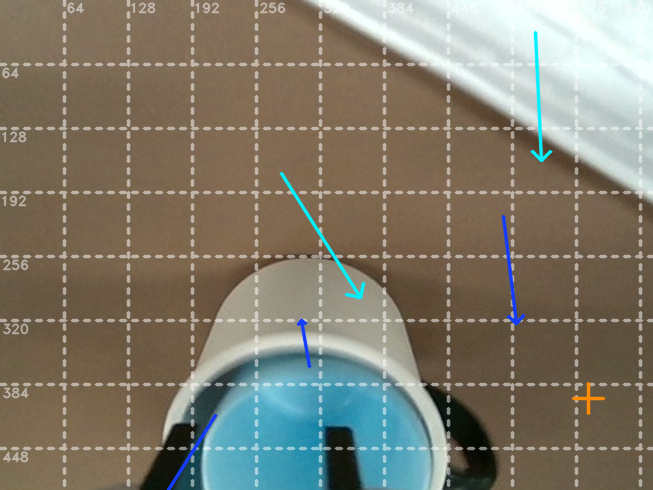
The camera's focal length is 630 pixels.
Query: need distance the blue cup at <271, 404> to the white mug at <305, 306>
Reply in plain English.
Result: Going straight from the blue cup at <271, 404> to the white mug at <305, 306> covers 3.5 cm.
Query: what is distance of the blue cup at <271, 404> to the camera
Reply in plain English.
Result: From the lens, the blue cup at <271, 404> is about 21.2 cm away.
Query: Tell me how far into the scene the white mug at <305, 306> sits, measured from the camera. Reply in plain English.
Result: Relative to the camera, the white mug at <305, 306> sits at a depth of 22.1 cm.
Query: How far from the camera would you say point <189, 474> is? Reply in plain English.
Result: By my estimate, point <189, 474> is 14.6 cm from the camera.
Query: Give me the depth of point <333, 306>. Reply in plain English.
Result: The depth of point <333, 306> is 22.4 cm.
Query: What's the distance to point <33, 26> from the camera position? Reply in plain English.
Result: The photo places point <33, 26> at a depth of 24.5 cm.
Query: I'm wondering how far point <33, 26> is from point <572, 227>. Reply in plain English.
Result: The Euclidean distance from point <572, 227> to point <33, 26> measures 23.5 cm.
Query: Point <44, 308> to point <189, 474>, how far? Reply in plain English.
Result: Point <189, 474> lies at a distance from point <44, 308> of about 17.4 cm.
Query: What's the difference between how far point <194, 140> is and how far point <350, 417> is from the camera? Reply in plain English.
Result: How much farther point <194, 140> is than point <350, 417> from the camera: 4.7 cm.
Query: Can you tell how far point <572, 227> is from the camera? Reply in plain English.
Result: Point <572, 227> sits 26.8 cm from the camera.
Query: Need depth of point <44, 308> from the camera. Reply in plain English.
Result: Point <44, 308> has a depth from the camera of 28.7 cm.
